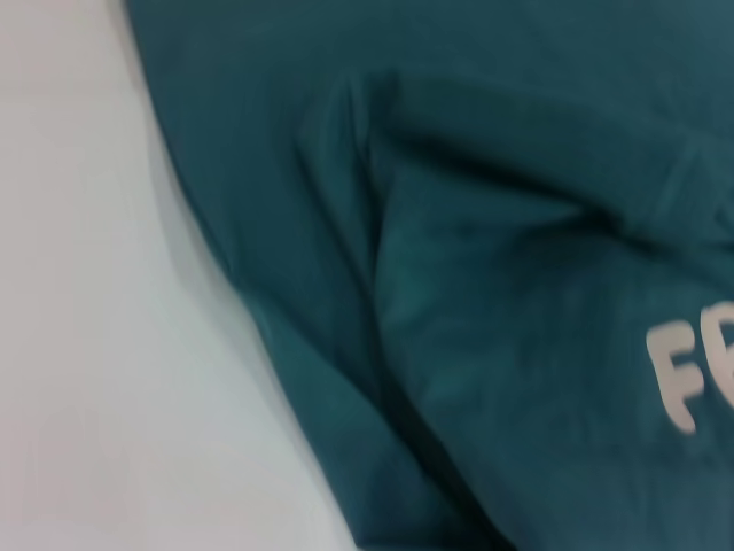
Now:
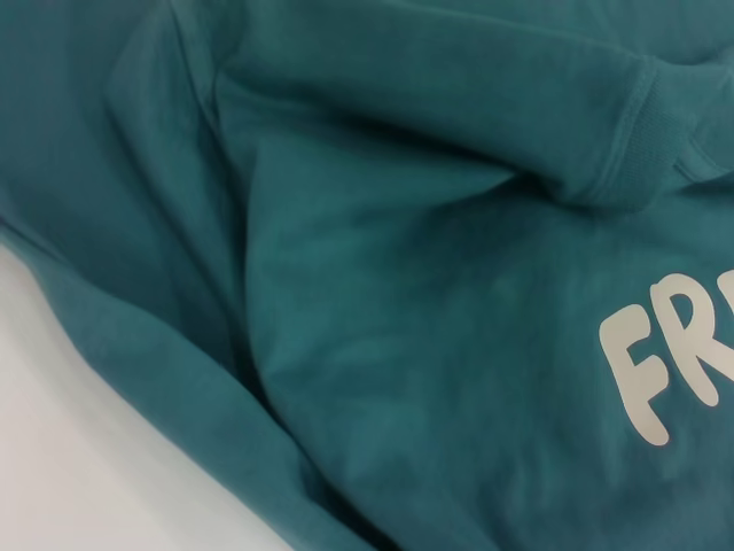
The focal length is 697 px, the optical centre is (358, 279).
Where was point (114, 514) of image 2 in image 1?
out of view
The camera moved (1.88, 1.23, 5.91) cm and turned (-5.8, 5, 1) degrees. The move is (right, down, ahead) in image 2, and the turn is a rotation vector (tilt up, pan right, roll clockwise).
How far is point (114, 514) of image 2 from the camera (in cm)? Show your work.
In image 1: out of view, so can't triangulate
Estimated depth ~ 19.4 cm
